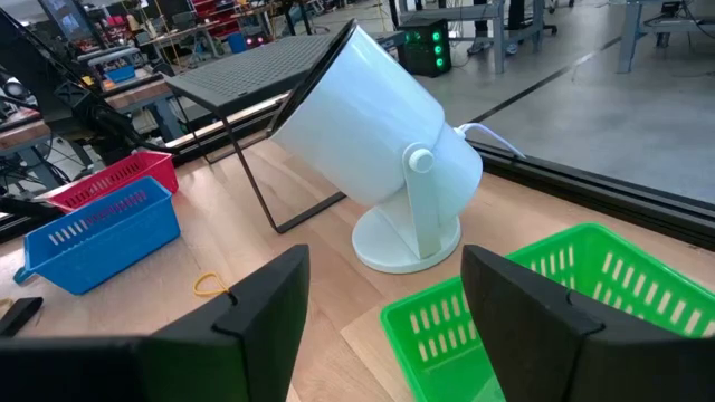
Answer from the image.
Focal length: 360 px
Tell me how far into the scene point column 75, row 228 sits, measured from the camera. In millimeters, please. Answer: Approx. 461 mm.
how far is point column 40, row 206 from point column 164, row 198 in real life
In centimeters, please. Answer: Approx. 32.9 cm.
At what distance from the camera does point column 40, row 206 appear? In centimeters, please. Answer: Approx. 58.5 cm.
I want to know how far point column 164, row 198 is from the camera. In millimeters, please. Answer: Approx. 426 mm.
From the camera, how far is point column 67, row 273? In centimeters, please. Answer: Approx. 37.8 cm.
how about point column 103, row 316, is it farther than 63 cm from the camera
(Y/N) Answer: N.
